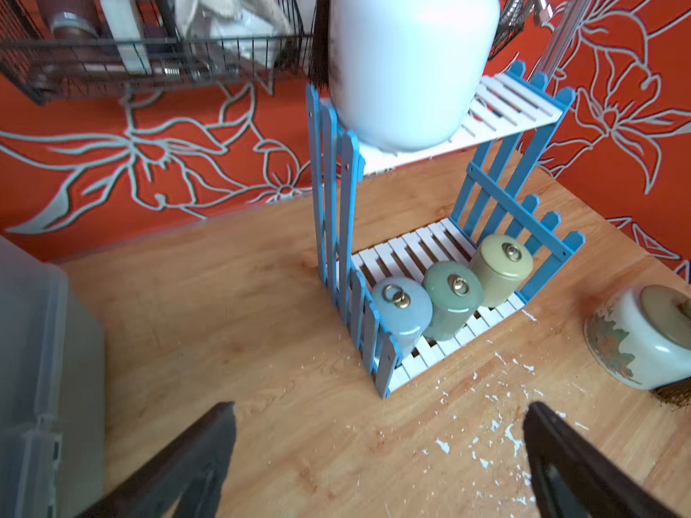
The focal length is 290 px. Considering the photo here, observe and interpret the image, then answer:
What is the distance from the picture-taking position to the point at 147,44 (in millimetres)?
244

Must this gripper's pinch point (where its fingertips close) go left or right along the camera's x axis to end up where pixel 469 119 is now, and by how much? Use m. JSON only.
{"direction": "right", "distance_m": 0.119}

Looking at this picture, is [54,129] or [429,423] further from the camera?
[54,129]

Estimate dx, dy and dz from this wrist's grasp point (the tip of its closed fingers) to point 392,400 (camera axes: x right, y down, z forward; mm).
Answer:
(54, 129, 292)

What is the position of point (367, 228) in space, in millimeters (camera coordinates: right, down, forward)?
(46, -58, 571)

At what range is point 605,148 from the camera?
64.2cm

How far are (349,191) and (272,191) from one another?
0.39 metres

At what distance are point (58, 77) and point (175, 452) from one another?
1.071ft

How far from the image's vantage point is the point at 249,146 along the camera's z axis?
20.47 inches

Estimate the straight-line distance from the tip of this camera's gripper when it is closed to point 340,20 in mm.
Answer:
217

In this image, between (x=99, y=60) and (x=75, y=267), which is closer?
(x=99, y=60)

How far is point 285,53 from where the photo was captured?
0.981 ft

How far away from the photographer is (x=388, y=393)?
383 mm

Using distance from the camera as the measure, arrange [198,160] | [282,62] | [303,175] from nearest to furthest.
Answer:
[282,62]
[198,160]
[303,175]

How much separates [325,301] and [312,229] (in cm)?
14.7

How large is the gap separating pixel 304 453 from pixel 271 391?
8.0cm

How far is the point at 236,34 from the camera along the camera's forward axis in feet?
0.89

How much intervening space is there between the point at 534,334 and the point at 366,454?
1.042 feet

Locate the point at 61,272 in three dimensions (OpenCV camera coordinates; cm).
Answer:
(-30.2, 1.3, 34.7)

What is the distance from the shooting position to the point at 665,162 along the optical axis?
0.55m

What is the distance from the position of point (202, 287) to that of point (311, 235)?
7.55 inches

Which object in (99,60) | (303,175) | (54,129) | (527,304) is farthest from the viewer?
(303,175)

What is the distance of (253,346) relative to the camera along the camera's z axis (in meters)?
0.43

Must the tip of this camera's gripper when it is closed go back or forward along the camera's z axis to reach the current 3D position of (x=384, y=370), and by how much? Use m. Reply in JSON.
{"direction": "forward", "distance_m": 0.221}

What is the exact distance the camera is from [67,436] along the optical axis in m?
0.29

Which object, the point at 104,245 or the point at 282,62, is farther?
the point at 104,245

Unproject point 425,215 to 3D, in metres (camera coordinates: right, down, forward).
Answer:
(0.172, -0.088, 0.600)
